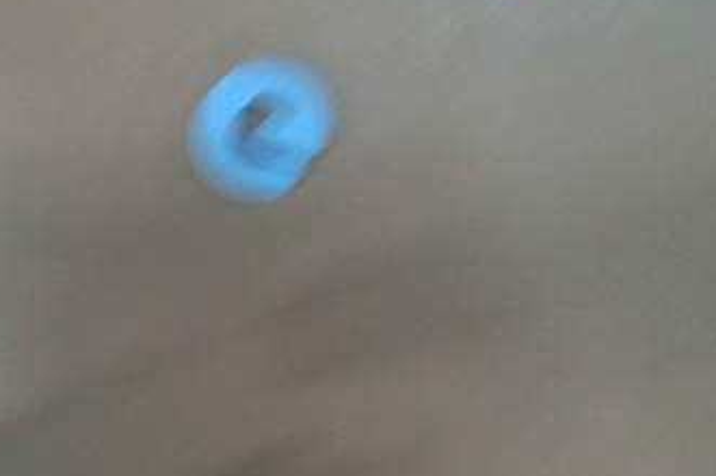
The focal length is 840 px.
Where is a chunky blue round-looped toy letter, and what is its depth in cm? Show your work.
Pixel: (264, 122)
Edge pixels: (215, 189), (304, 67)
Apparent size = sqrt((304 - 215)^2 + (189 - 67)^2) = 151 px
Real size: about 3.9 cm
Distance = focal length * real size / apparent size = 840 * 3.9 / 151 = 21.7 cm
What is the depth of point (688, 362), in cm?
21.9
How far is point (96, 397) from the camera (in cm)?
23.1
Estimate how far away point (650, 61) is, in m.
0.210
